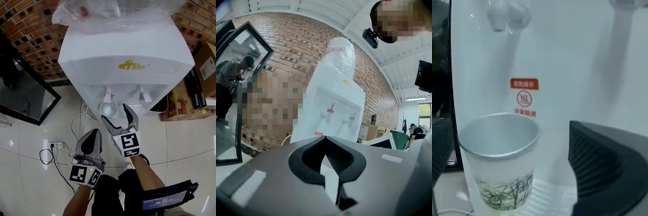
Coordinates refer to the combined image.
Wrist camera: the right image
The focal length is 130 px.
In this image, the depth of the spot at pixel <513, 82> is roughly 5.9 in.
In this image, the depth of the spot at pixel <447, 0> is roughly 16.0 in.
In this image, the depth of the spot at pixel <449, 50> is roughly 20.0 in.
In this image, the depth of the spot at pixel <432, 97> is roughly 21.6 in.
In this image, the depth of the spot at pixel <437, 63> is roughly 19.7 in.
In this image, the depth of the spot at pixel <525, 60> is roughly 5.3 in.
